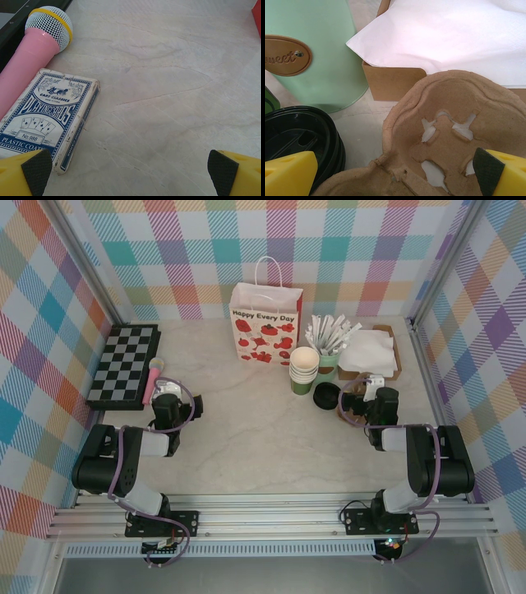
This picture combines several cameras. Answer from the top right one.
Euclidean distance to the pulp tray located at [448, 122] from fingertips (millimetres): 92
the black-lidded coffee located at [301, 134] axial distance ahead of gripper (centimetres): 5
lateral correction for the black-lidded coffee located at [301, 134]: left
